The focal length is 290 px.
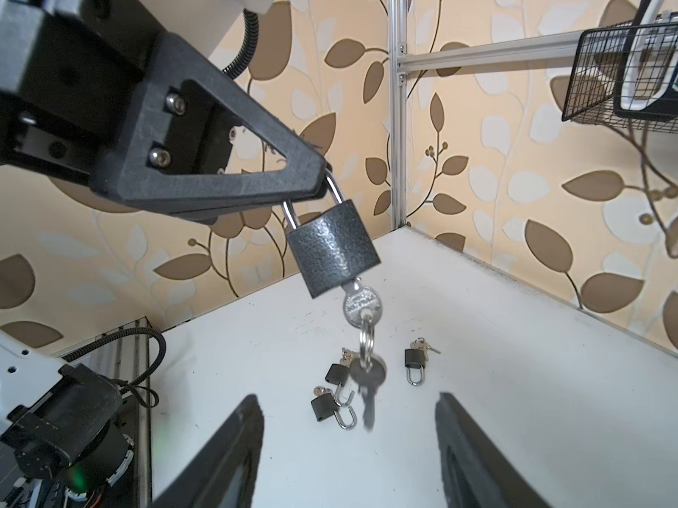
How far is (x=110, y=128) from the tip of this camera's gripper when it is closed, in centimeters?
13.2

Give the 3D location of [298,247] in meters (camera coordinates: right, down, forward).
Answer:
(-0.016, -0.002, 0.117)

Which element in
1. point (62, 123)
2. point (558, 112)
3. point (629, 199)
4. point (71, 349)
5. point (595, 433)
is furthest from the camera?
point (71, 349)

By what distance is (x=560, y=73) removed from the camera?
0.46m

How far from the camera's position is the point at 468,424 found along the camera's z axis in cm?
8.0

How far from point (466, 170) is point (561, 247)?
0.26m

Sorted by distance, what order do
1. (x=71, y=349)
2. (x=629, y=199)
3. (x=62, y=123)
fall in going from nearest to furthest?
(x=62, y=123), (x=629, y=199), (x=71, y=349)

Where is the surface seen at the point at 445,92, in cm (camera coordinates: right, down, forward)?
(25.4, -35.8, 65.6)

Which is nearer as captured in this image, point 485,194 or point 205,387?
point 205,387

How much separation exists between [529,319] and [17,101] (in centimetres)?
64.8

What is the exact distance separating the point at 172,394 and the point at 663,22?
84.0 centimetres

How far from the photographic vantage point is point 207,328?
60.8 centimetres

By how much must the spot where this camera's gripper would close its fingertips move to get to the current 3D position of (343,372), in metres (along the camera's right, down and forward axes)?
(0.006, 0.131, 0.368)

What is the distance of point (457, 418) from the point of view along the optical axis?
8.2 centimetres

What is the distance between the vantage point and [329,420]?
16.36 inches

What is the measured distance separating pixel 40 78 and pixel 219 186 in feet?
0.19

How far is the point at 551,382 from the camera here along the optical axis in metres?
0.42

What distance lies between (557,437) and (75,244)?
2.693ft

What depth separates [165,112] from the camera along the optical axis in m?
0.11

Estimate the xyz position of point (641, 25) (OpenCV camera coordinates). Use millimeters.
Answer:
(311, -221, 273)

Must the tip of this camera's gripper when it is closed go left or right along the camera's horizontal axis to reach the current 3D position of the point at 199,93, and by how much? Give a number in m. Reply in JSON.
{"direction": "left", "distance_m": 0.061}

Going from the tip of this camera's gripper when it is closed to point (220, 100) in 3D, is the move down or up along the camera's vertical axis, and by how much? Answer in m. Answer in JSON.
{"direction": "up", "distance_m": 0.106}

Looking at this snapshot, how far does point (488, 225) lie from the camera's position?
66.9cm

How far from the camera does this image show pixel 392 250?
2.564ft

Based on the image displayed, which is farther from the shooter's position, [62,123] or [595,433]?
[595,433]

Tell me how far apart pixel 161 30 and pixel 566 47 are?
574 mm

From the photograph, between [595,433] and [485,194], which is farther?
[485,194]
